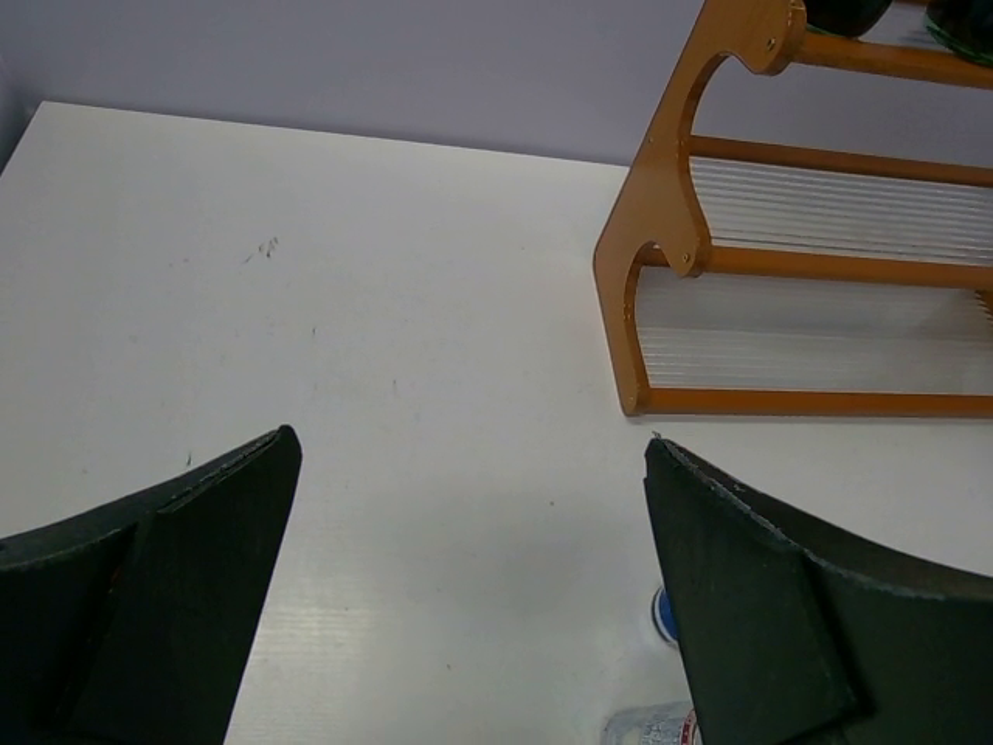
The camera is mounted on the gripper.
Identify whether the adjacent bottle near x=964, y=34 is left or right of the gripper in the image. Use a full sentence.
Compared with the jaws, the adjacent bottle near x=964, y=34 is off to the right.
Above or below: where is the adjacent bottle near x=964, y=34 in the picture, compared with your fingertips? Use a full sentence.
In the picture, the adjacent bottle near x=964, y=34 is above the fingertips.
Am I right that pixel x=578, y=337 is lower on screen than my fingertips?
No.
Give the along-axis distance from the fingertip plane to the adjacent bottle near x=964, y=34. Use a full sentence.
Depth-wise, along the approach, the adjacent bottle near x=964, y=34 lies in front of the fingers by 31.0 centimetres.
